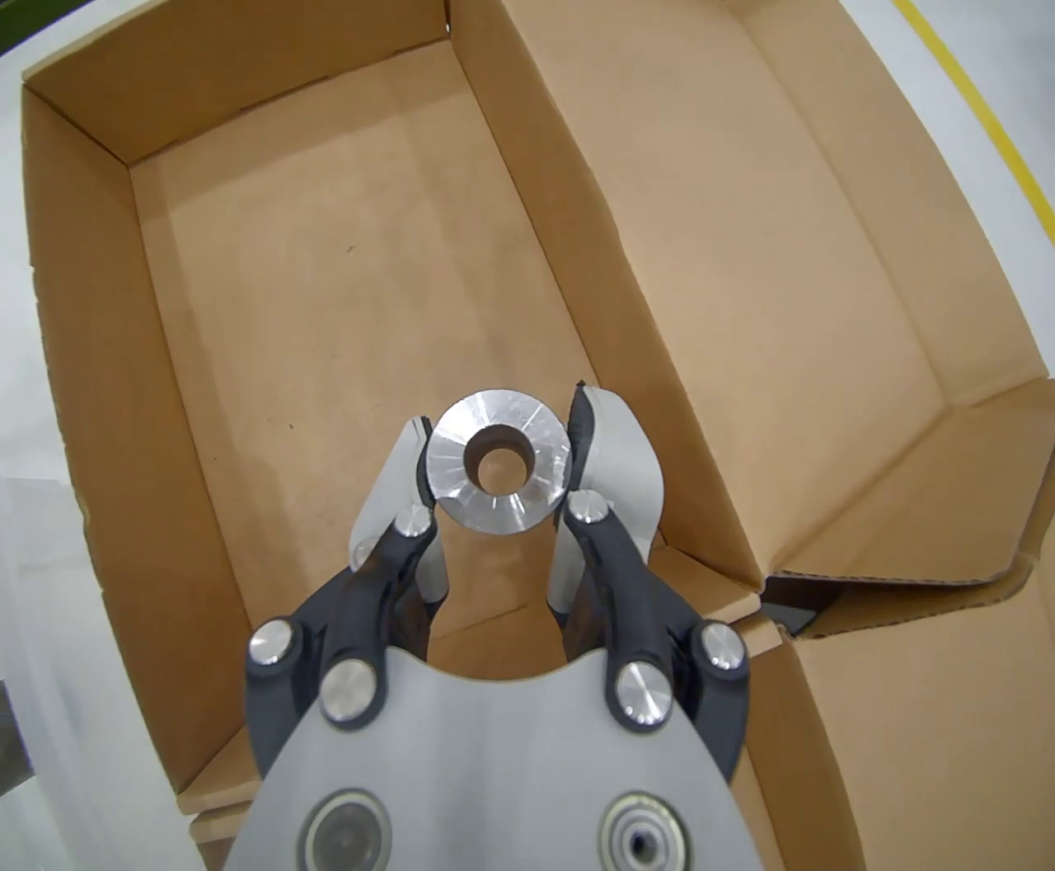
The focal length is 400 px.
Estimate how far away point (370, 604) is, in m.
0.07
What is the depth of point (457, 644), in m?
0.17
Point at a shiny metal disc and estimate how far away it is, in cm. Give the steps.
Pixel: (485, 421)
Edge pixels: (497, 389), (497, 534)
Span in pixels = 534 - 389 = 145 px
Real span ≈ 4.0 cm
Distance = focal length · real span / span in pixels = 400 · 4.0 / 145 = 11.0 cm
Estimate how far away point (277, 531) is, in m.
0.19
